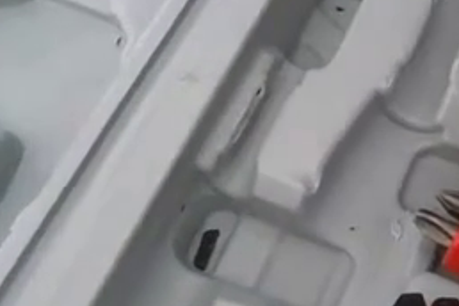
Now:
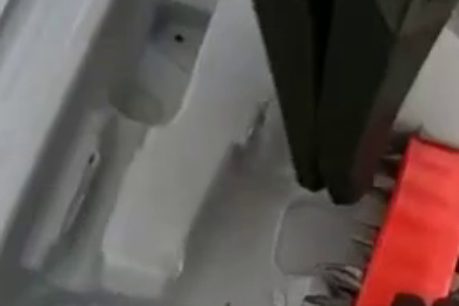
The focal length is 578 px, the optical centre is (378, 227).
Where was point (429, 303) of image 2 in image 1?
on the gripper
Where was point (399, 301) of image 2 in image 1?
on the gripper
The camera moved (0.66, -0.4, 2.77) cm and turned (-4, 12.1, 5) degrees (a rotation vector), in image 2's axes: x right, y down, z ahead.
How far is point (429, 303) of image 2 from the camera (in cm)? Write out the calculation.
In image 1: it moves with the camera, so can't triangulate
Depth ≈ 10.5 cm
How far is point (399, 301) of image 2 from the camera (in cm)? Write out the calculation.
In image 1: it moves with the camera, so can't triangulate
Depth ≈ 10.1 cm
